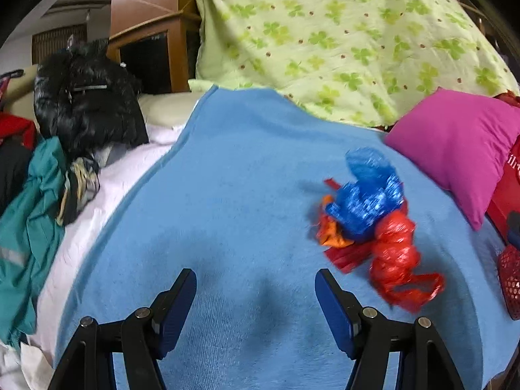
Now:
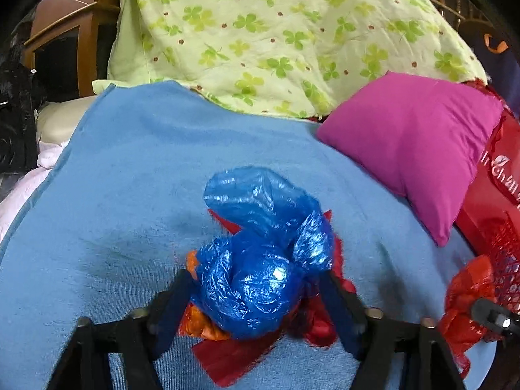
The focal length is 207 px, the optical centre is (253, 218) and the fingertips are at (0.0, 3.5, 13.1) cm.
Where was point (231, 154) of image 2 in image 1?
[328, 149]
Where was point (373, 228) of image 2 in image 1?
[426, 210]
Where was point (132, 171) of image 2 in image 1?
[251, 155]
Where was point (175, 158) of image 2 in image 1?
[288, 148]
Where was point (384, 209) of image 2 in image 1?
[433, 197]
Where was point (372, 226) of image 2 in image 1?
[426, 209]
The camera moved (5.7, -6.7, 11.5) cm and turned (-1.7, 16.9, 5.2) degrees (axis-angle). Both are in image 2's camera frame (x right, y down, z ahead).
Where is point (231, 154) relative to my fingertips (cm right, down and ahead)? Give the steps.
Match in image 1: (328, 149)
Lens distortion: too large to triangulate
Depth by eye ≈ 32.2 cm
Right of the camera ≈ -3.7 cm
Down from the camera ≈ -10.3 cm
Offset = (right, down, depth) - fingertips = (-3.7, -10.3, 32.2) - (0.0, 3.5, 13.1) = (-3.7, -13.8, 19.1) cm
Is that point where the fingertips would close? no
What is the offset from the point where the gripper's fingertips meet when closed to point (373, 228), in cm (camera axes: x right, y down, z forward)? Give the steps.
Match in image 1: (426, 210)
Lens distortion: too large to triangulate
Depth by eye ≈ 23.9 cm
Right of the camera ≈ 15.7 cm
Down from the camera ≈ 1.3 cm
Offset = (right, down, depth) - fingertips = (15.7, 1.3, 23.9) - (0.0, 3.5, 13.1) = (15.7, -2.2, 10.8) cm
Is that point where the fingertips would close? no
